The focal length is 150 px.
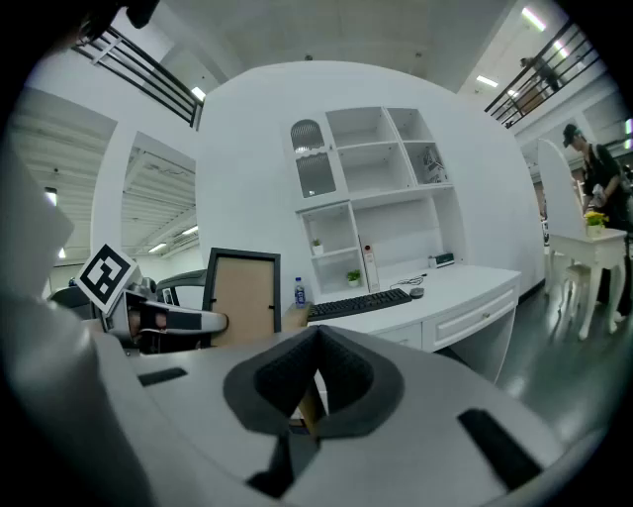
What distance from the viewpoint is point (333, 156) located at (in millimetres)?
754

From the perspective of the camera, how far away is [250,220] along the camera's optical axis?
47.23 inches

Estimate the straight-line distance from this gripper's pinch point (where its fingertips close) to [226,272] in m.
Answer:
0.17

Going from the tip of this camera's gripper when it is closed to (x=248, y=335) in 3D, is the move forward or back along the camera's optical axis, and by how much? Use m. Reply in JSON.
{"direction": "forward", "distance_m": 0.071}

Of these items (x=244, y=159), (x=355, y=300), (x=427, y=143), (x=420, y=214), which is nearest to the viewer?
(x=355, y=300)

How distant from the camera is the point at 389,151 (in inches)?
32.28

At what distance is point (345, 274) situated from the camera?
104.7 centimetres

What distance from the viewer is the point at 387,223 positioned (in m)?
1.01

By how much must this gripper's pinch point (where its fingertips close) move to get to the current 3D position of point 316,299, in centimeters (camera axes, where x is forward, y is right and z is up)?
(70.0, -0.4, -20.6)

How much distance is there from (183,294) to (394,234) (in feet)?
7.59

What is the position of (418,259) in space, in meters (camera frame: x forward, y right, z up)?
(0.964, 0.722, -0.051)

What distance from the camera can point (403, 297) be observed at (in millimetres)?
559

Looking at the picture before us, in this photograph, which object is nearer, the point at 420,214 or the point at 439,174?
the point at 439,174

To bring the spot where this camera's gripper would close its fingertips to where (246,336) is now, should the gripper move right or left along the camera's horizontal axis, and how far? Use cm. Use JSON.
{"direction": "left", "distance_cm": 9.1}

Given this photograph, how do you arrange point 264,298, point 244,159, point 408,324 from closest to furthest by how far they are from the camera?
point 264,298 < point 408,324 < point 244,159

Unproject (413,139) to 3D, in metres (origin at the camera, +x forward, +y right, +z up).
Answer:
(0.881, 0.740, 0.888)

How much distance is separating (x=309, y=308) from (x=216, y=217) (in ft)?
3.95

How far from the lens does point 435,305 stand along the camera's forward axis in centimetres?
44.0

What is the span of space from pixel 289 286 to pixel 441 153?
4.754ft

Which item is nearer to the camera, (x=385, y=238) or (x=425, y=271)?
(x=425, y=271)

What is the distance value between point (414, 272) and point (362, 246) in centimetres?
50.5

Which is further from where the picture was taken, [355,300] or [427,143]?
[427,143]

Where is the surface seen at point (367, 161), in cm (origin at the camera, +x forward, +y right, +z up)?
(94.2, 34.5, 64.8)

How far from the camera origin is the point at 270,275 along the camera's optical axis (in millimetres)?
226

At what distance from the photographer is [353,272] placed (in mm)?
892

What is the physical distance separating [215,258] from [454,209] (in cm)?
121.1

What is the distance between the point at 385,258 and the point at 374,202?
16.03 inches
